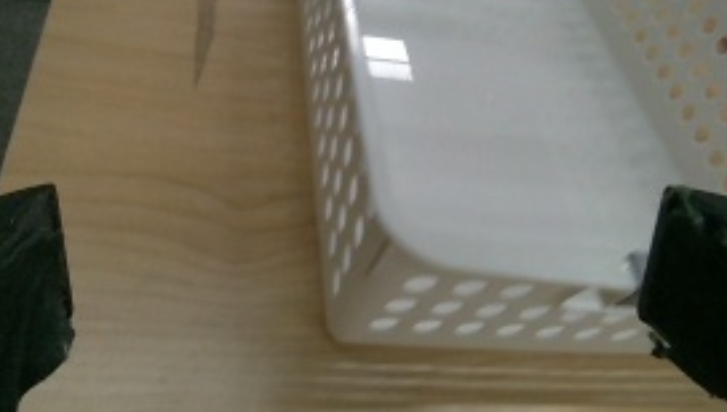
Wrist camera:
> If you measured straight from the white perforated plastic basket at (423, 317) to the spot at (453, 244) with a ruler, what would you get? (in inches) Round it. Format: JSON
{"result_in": 2}
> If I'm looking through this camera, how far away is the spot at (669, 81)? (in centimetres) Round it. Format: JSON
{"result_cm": 33}
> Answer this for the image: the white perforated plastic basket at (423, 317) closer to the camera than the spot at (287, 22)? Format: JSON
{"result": true}
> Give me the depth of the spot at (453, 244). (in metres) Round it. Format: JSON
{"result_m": 0.14}
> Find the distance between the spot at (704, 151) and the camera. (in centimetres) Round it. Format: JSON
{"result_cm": 31}
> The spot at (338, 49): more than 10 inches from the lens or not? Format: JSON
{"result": false}
